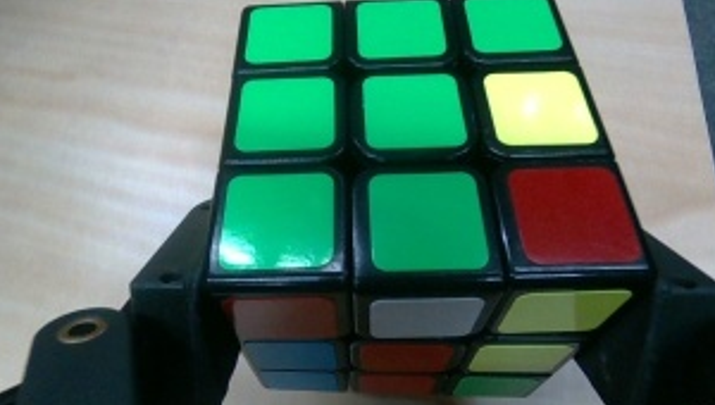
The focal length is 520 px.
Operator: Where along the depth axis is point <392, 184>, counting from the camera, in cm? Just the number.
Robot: 7
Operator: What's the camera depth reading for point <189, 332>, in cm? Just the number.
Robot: 7
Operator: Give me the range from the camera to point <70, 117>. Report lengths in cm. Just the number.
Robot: 18
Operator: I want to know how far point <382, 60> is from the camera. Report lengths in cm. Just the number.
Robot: 8
